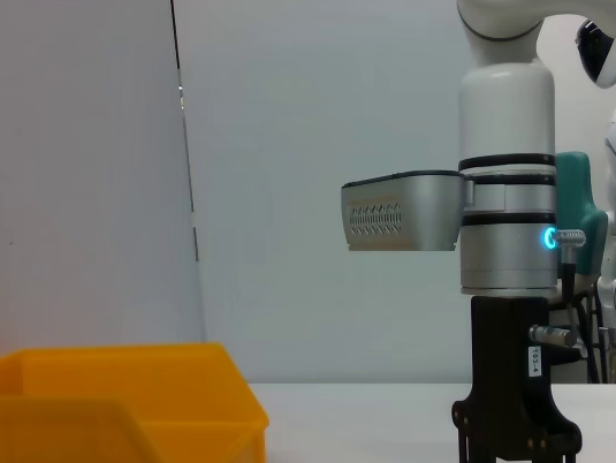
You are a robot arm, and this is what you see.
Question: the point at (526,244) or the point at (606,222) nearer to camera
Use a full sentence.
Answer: The nearer to the camera, of the point at (526,244) and the point at (606,222), is the point at (526,244).

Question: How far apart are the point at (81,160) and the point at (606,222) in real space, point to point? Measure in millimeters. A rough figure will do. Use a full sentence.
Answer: The distance from the point at (81,160) to the point at (606,222) is 1227 mm.

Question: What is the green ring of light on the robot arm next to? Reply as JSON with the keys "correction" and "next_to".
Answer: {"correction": "the glowing light is blue, not green", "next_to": "a metal cable connector"}

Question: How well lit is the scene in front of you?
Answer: Bright enough to see clearly

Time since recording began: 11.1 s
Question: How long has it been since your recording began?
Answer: It has been 11.1 s since the recording began.

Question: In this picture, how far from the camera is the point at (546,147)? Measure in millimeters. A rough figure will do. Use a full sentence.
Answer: The point at (546,147) is at a depth of 390 mm.

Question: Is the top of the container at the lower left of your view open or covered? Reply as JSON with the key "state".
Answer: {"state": "open"}

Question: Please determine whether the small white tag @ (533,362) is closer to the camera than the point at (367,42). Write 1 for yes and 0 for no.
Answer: 1

